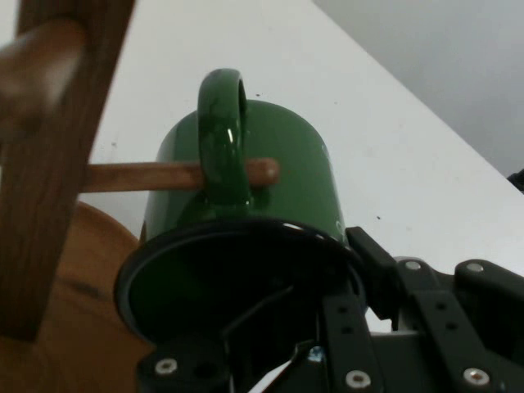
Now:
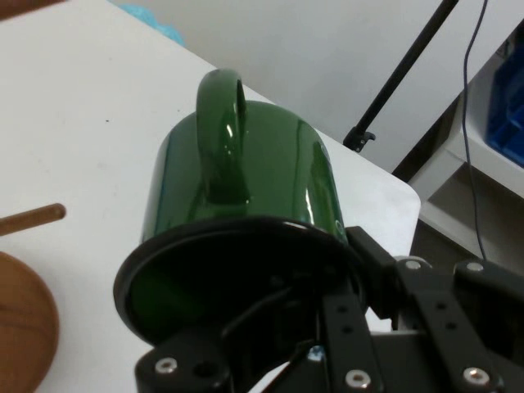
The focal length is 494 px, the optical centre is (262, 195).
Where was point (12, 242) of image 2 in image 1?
[133, 205]
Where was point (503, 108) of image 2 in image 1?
out of view
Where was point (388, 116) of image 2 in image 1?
out of view
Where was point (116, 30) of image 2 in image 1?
out of view
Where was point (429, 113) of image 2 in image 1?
out of view
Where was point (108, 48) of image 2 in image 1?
[269, 11]
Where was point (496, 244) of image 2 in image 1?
out of view
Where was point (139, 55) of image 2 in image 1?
[300, 26]
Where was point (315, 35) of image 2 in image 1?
[487, 51]
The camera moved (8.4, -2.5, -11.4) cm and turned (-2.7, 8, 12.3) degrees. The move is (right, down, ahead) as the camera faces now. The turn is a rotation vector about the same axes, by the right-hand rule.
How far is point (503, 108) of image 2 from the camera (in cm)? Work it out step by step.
Same point in image 1: out of view, so can't triangulate
Depth by eye ≈ 130.3 cm
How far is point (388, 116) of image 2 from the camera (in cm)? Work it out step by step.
Same point in image 1: out of view, so can't triangulate
Depth by eye ≈ 103.8 cm
